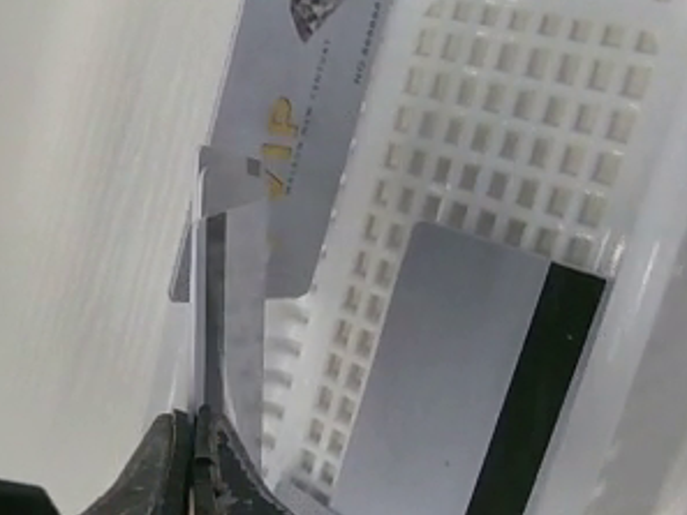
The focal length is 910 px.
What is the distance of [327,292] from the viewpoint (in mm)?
248

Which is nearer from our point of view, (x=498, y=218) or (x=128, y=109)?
(x=498, y=218)

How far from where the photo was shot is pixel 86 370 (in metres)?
0.299

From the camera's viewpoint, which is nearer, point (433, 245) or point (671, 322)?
point (671, 322)

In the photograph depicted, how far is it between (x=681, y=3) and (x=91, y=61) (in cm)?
18.1

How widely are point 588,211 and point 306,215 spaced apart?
2.67 inches

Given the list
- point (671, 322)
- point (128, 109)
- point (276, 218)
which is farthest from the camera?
point (128, 109)

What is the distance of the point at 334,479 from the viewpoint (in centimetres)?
24.7

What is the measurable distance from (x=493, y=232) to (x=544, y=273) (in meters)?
0.017

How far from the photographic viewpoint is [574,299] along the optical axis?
0.689ft

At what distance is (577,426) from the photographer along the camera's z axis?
211mm

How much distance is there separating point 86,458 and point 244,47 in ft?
0.536

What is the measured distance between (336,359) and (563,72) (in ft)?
0.300

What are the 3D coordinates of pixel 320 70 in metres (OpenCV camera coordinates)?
(-0.006, -0.045, 0.224)

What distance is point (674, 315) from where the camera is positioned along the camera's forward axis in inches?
8.05

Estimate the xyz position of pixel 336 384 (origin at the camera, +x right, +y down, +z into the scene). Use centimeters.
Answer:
(-0.2, 3.5, 24.7)

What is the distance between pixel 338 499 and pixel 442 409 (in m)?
0.041

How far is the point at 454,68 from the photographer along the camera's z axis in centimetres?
23.0

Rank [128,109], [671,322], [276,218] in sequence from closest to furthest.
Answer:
[671,322]
[276,218]
[128,109]

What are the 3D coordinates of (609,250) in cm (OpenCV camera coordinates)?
(5.8, -0.1, 21.0)

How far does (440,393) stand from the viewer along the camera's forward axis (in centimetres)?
22.6

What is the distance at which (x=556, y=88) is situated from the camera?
0.710ft
